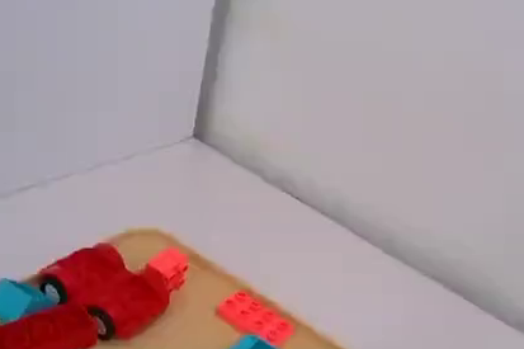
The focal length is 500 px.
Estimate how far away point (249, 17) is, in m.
0.631
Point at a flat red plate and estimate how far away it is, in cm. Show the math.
Pixel: (256, 319)
Edges: (223, 300), (287, 339)
Apparent size = √((287 - 223)² + (339 - 300)²) = 75 px
Physical size ≈ 6.6 cm
Distance = focal length × physical size / apparent size = 500 × 6.6 / 75 = 44.0 cm
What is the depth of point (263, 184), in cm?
65.6
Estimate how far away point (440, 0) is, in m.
0.510
